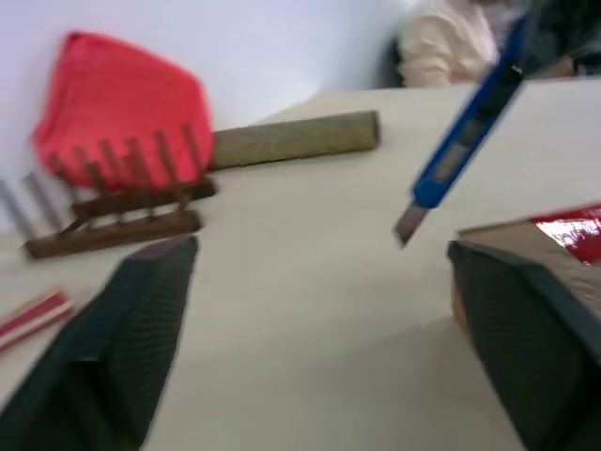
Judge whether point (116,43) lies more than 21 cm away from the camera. Yes
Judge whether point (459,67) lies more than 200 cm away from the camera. No
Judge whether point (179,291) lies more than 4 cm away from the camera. Yes
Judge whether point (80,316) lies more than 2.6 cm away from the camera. Yes
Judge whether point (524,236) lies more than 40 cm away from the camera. No
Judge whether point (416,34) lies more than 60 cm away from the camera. Yes
